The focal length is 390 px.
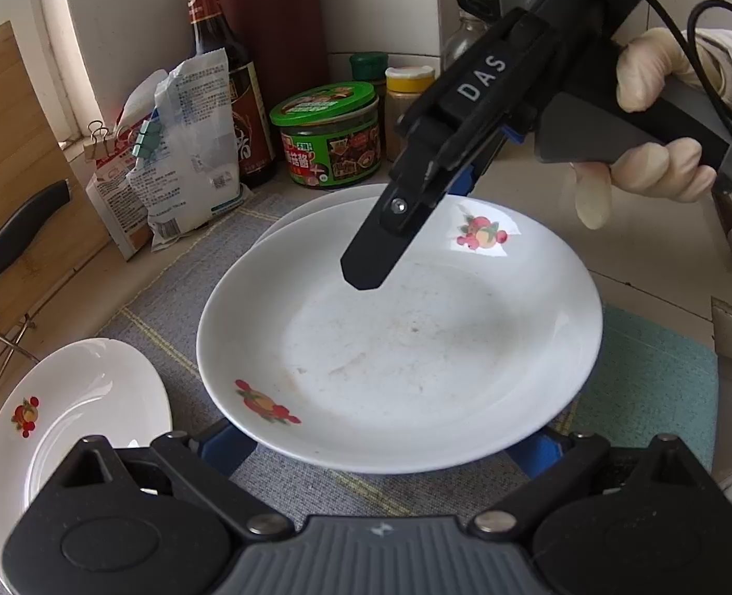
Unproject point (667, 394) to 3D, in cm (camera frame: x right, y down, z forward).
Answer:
(17.8, 5.5, 17.3)

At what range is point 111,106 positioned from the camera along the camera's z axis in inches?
11.92

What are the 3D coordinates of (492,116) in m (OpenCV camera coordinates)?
(0.033, -0.049, 0.092)

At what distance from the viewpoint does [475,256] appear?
203 mm

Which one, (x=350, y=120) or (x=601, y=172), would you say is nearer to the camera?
(x=601, y=172)

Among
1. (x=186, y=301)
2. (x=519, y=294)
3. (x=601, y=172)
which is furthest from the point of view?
(x=186, y=301)

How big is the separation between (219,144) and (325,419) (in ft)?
0.901

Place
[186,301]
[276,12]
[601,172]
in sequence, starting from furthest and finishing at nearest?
[276,12] → [186,301] → [601,172]

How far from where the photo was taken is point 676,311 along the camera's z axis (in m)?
0.214

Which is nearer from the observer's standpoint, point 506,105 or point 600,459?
point 600,459

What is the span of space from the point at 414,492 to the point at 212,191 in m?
0.292

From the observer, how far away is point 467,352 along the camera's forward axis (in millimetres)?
158

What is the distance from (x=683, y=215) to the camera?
290 millimetres

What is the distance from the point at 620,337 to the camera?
204 millimetres

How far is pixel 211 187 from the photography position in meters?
0.320

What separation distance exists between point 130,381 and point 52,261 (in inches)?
5.45

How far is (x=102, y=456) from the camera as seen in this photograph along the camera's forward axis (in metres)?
0.073

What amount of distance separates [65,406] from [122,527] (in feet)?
0.751

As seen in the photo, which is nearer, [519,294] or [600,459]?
[600,459]

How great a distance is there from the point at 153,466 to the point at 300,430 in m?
0.054

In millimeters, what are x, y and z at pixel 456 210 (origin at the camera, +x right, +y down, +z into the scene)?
(51, -50, 213)

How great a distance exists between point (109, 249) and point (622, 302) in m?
0.474

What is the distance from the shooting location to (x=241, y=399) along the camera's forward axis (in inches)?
5.00
